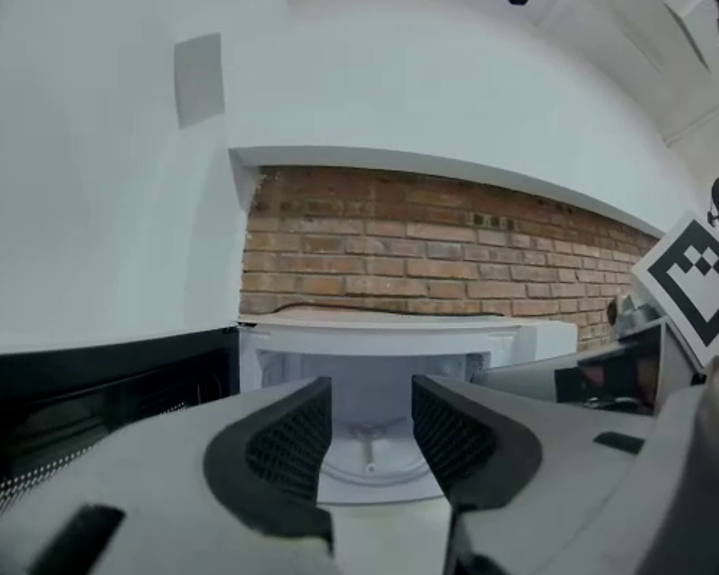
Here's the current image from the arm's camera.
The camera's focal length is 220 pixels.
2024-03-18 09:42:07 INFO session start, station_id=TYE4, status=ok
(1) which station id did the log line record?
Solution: The station id in the log is TYE4.
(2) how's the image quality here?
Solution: A bit soft, with wide-angle distortion.
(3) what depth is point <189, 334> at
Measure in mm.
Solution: 150 millimeters
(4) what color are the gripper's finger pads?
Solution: The finger pads are black.
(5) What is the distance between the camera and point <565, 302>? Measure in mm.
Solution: 635 millimeters
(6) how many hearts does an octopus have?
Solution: An octopus has three hearts.
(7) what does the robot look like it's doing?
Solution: Reaching into an open microwave.
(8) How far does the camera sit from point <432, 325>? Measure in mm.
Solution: 238 millimeters
